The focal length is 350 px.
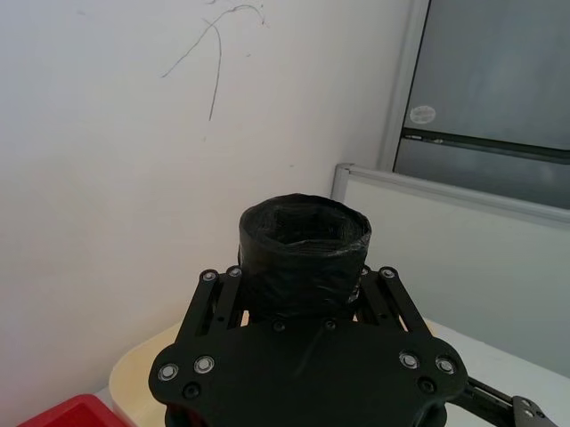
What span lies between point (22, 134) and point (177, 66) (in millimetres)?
143

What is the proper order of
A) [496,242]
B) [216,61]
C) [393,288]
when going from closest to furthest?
[393,288]
[216,61]
[496,242]

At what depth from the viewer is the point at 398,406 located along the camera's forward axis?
0.10 metres

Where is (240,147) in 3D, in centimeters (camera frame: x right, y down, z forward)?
(-5.7, -7.7, 44.1)

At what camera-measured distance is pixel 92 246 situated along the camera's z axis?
333 mm

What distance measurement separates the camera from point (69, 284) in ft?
1.08

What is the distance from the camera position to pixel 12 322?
30.1 centimetres

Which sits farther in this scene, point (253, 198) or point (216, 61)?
point (253, 198)

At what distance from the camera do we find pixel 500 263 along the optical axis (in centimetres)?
59.4

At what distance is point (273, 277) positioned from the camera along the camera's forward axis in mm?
129

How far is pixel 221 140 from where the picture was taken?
0.41m

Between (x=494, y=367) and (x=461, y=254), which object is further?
(x=461, y=254)

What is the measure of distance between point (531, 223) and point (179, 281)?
544mm

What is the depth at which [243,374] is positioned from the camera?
108 millimetres

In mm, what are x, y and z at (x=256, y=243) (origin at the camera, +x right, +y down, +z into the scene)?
(-11, 13, 131)

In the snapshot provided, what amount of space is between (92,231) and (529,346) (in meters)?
0.70

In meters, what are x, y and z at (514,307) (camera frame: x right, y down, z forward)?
(0.392, 0.171, 0.597)

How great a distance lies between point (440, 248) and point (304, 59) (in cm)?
41.2

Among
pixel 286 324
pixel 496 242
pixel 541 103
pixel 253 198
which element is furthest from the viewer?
pixel 541 103

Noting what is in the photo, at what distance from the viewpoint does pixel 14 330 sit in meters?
0.30

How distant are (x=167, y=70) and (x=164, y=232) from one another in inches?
6.72

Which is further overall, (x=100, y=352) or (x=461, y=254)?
(x=461, y=254)

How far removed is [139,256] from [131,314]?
0.07m
